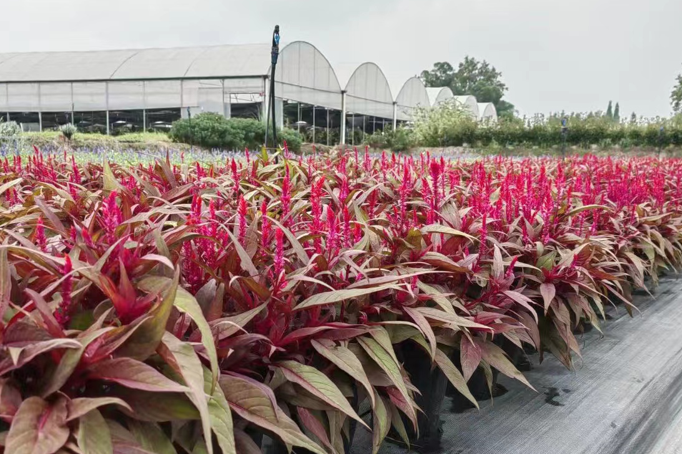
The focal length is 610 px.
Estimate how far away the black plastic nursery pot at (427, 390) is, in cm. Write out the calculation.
Edge pixels: (413, 342), (425, 453)
Actual span ≈ 33.2 cm
Span in pixels = √((425 - 413)² + (453 - 342)²) = 112 px
Distance = focal length × actual span / span in pixels = 610 × 33.2 / 112 = 180.8 cm
